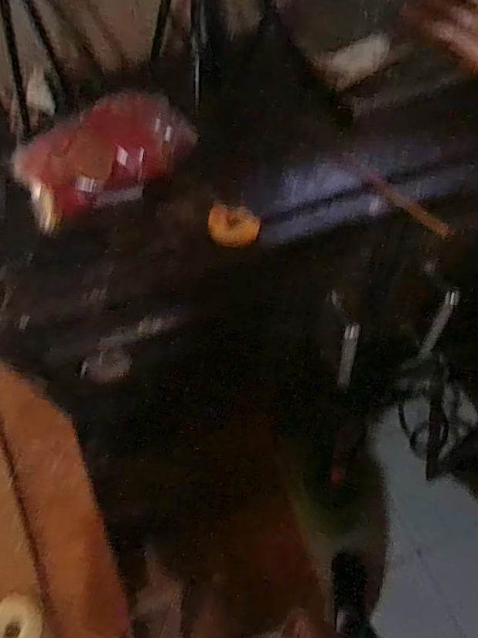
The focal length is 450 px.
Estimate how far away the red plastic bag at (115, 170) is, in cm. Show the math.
Edges: (35, 219), (193, 127)
Physical size ≈ 28.3 cm
Size in pixels = √((193 - 35)² + (219 - 127)²) = 183 px
Distance = focal length × physical size / size in pixels = 450 × 28.3 / 183 = 69.6 cm
